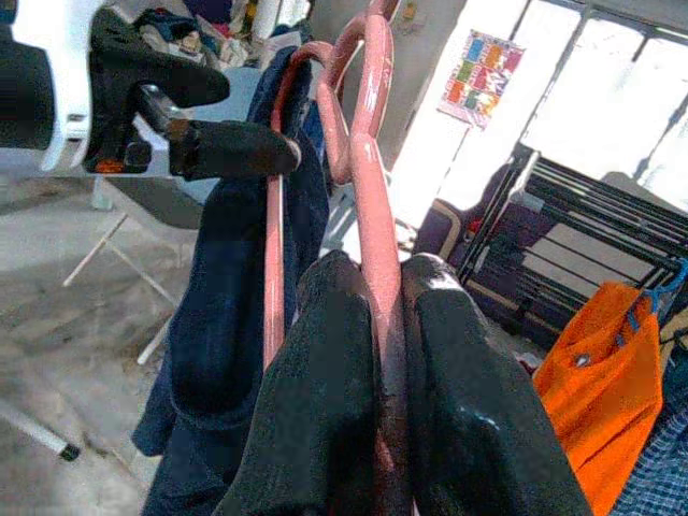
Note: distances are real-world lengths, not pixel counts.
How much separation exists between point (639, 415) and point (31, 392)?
1.16m

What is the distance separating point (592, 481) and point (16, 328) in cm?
126.3

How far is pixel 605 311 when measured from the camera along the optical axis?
0.83 meters

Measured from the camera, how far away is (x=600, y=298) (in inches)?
34.28

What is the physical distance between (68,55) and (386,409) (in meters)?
0.17

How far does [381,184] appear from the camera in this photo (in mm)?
94

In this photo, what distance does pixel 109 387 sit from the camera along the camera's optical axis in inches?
39.96

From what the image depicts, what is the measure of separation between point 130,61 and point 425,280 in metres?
0.17

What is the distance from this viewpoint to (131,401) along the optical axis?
1.00 metres

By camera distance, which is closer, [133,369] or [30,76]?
[30,76]

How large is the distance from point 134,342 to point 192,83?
1.11 m

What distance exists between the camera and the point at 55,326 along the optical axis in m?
1.11

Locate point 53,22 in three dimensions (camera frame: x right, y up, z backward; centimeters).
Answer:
(-10.4, 8.2, -15.3)

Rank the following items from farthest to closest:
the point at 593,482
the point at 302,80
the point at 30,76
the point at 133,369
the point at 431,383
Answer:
the point at 133,369, the point at 593,482, the point at 302,80, the point at 30,76, the point at 431,383

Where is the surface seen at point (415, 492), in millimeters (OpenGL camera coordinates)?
(10, -35, -64)

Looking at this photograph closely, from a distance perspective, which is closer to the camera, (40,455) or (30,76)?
(30,76)

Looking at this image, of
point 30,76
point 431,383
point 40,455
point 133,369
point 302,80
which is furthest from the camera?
point 133,369

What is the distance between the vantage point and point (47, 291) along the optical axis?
47.53 inches

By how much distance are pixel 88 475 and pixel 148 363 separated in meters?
0.30

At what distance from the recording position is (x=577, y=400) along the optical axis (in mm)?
744

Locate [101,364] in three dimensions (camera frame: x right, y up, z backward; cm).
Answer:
(-60.4, -27.3, -105.9)

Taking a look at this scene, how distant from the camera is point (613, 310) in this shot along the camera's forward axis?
2.676ft

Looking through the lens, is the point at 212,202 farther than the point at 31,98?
Yes
